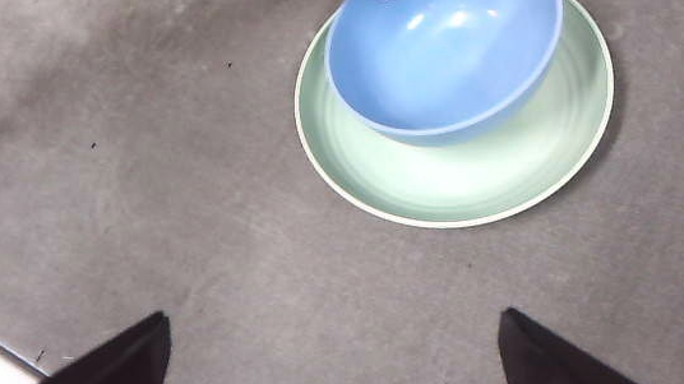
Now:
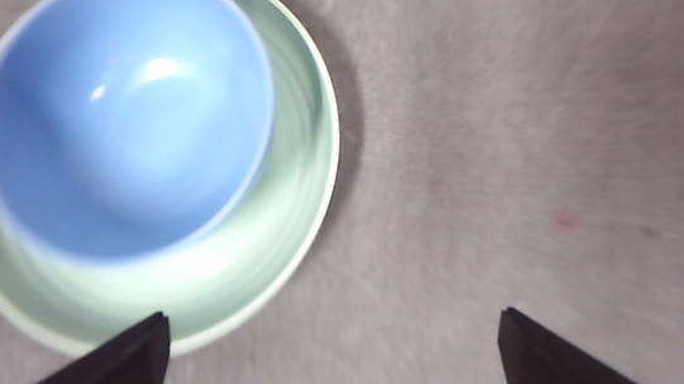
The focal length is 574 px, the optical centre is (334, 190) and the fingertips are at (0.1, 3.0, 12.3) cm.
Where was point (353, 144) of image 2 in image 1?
[607, 141]
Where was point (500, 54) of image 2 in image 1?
out of view
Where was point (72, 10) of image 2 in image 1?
out of view
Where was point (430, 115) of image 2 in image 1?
[682, 137]
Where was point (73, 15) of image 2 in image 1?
out of view
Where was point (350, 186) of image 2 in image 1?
[594, 170]
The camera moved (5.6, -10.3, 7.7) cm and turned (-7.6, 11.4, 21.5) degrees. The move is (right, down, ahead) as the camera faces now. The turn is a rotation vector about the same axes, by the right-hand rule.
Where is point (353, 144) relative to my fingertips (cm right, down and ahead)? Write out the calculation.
Same point in image 1: (607, 141)
Lens distortion: small
Corrected for the turn = (607, 141) rotated by (7.6, -11.4, -21.5) degrees = (437, -3)
Parallax in y = -3 - 144 = -147 px
Pixels from centre = -3 - 190 = -193 px
Depth = (focal length * move down - pixels from centre * move ahead) / parallax = (574 * (-10.3) - (-193) * 7.7) / (-147) = (-5912.2 - (-1486.1)) / (-147) = -4426.1 / (-147) = 30.1 cm
Right of the camera = (x - centre x) * depth / focal length = (353 - 334) * 30.1 / 574 = 1.0 cm
Down from the camera = (y - centre y) * depth / focal length = (144 - 190) * 30.1 / 574 = -2.4 cm
Offset = (right, down, depth) - fingertips = (1.0, -2.4, 30.1) - (0.1, 3.0, 12.3) = (0.9, -5.4, 17.8) cm
Between the fingers? no
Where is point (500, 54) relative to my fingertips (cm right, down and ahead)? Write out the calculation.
Same point in image 1: out of view, so can't triangulate
Depth: about 29.5 cm
Right of the camera = (x - centre x) * depth / focal length = (500 - 334) * 29.5 / 574 = 8.5 cm
Down from the camera = (y - centre y) * depth / focal length = (54 - 190) * 29.5 / 574 = -7.0 cm
Offset = (right, down, depth) - fingertips = (8.5, -7.0, 29.5) - (0.1, 3.0, 12.3) = (8.4, -10.0, 17.2) cm
Between the fingers? no
